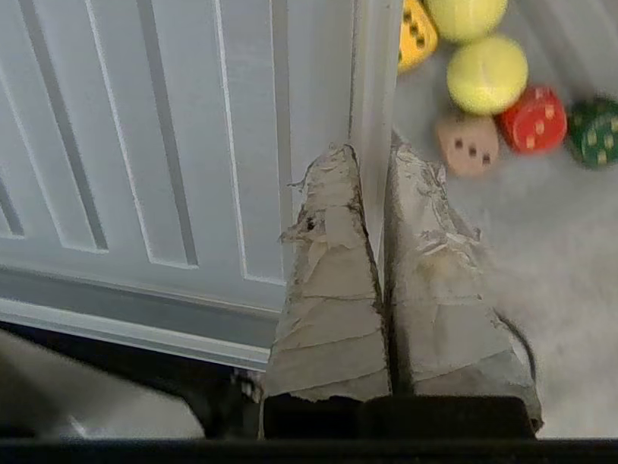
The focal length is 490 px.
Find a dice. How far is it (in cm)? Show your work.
Position in the image: (534, 118)
Endpoints: (510, 147), (560, 100)
Apparent size = sqrt((560 - 510)^2 + (147 - 100)^2) = 69 px
True size: about 5.5 cm
Distance = focal length * true size / apparent size = 490 * 5.5 / 69 = 39.1 cm
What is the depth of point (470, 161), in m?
0.424
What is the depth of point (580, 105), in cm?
44.1
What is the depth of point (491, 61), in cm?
38.3
